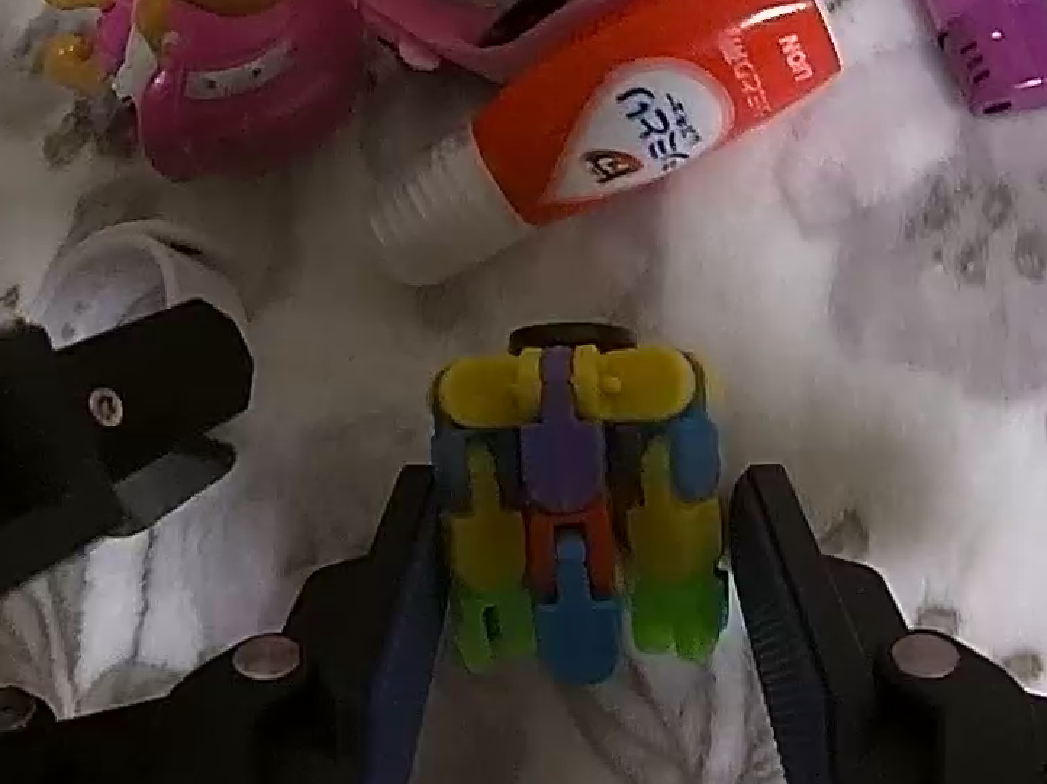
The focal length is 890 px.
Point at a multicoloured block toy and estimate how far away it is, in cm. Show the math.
Position in the image: (569, 434)
Opposite edges: (443, 512), (716, 495)
Apparent span = √((716 − 443)² + (512 − 495)²) = 274 px
Actual span ≈ 3.4 cm
Depth = focal length × actual span ÷ apparent span = 890 × 3.4 ÷ 274 = 11.0 cm
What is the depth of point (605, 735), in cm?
11.9
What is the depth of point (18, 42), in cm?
19.0
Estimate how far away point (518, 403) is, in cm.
10.8
